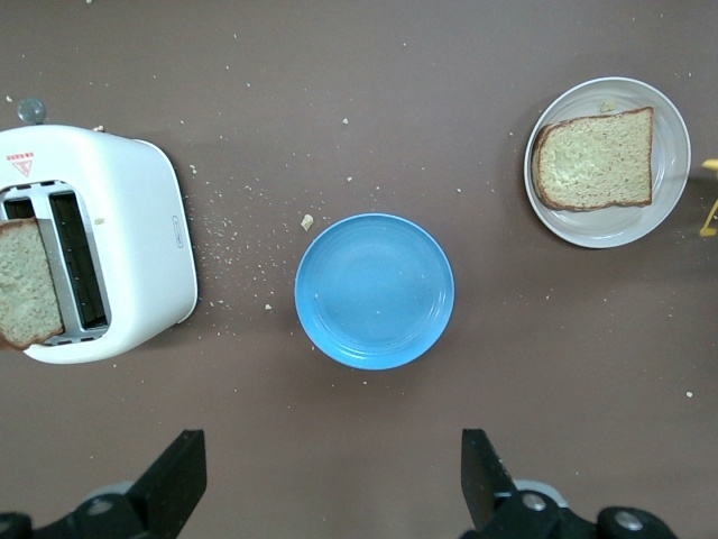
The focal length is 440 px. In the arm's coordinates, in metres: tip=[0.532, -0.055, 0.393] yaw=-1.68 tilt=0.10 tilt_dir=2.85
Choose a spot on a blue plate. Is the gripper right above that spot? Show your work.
Blue plate: pixel (375, 280)
Going straight down, the gripper lands at: (360, 264)
Gap right in the picture ~ 0.018 m
Gap up in the picture ~ -0.020 m
Picture right, in the arm's axes = (cos(yaw), sin(yaw)) = (cos(-1.68), sin(-1.68)) = (-0.109, -0.994)
Picture up, in the arm's axes = (-sin(yaw), cos(yaw)) = (0.994, -0.109)
Move = gap right * picture right + gap up * picture up = 0.018 * (-0.109, -0.994) + (-0.020) * (0.994, -0.109) = (-0.022, -0.016) m
New position = tip + move = (0.532, -0.055) + (-0.022, -0.016) = (0.510, -0.071) m
Distance to move = sqrt((-0.022)**2 + (-0.016)**2) = 0.027 m
Lined up (within 0.02 m)? 0.027 >= 0.02, so no
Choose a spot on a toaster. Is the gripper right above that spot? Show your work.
Toaster: pixel (101, 191)
Going straight down, the gripper lands at: (360, 264)
Gap right in the picture ~ -0.228 m
Gap up in the picture ~ 0.096 m
Picture right, in the arm's axes = (cos(yaw), sin(yaw)) = (cos(-1.68), sin(-1.68)) = (-0.109, -0.994)
Picture up, in the arm's axes = (-sin(yaw), cos(yaw)) = (0.994, -0.109)
Move = gap right * picture right + gap up * picture up = -0.228 * (-0.109, -0.994) + 0.096 * (0.994, -0.109) = (0.120, 0.216) m
New position = tip + move = (0.532, -0.055) + (0.120, 0.216) = (0.652, 0.161) m
Distance to move = sqrt(0.120**2 + 0.216**2) = 0.247 m
Lined up (within 0.02 m)? 0.247 >= 0.02, so no
